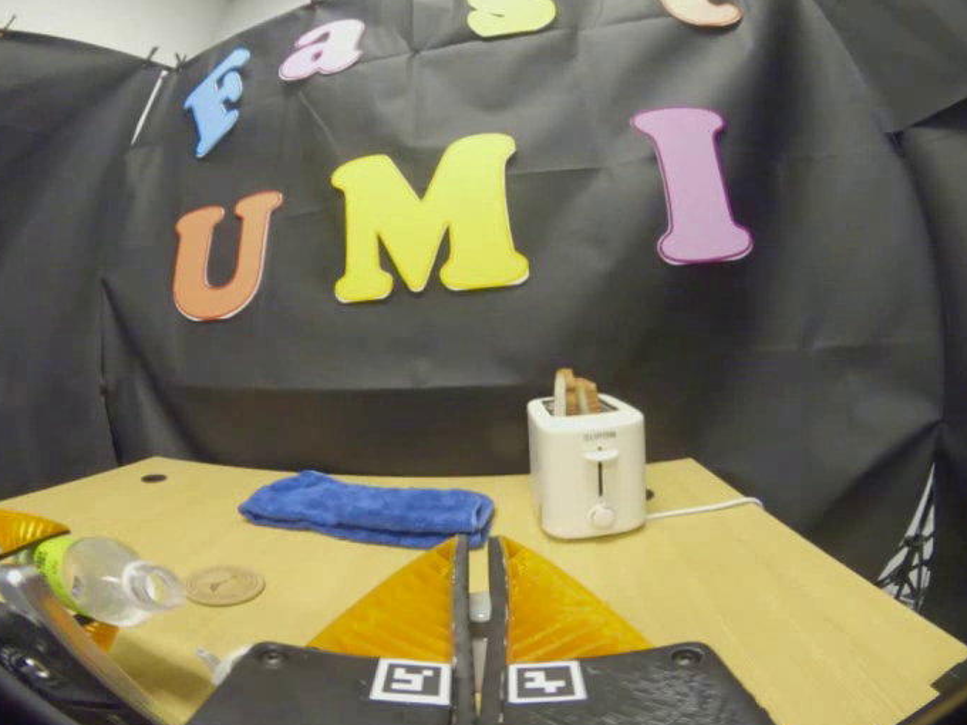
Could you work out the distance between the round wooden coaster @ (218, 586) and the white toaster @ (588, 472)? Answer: 0.432 metres
